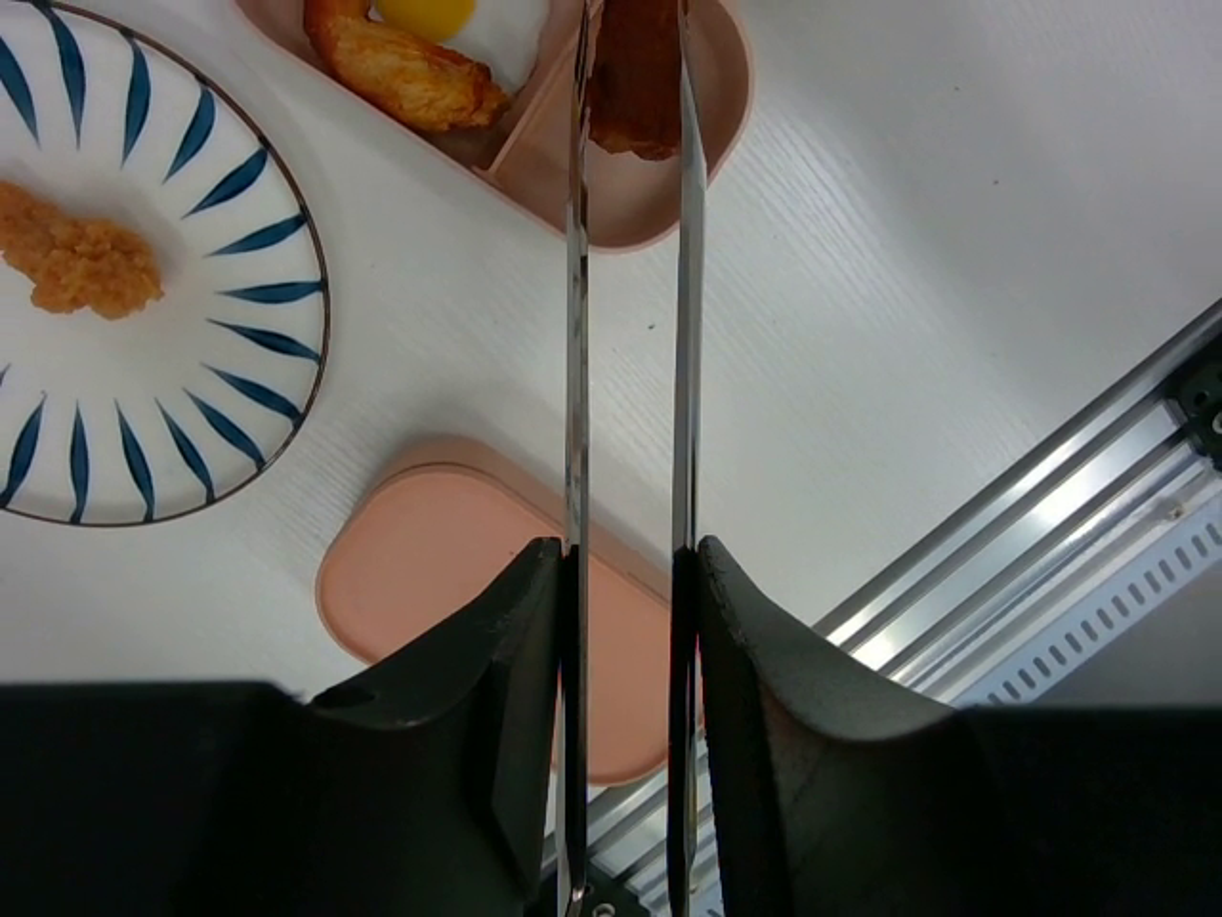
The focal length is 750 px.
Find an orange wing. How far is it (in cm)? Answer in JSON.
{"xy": [430, 86], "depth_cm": 26.7}
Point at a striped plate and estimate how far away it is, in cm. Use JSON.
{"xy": [138, 419], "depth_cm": 32.0}
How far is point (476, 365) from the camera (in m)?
0.338
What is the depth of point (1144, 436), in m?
0.391
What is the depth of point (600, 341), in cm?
34.1
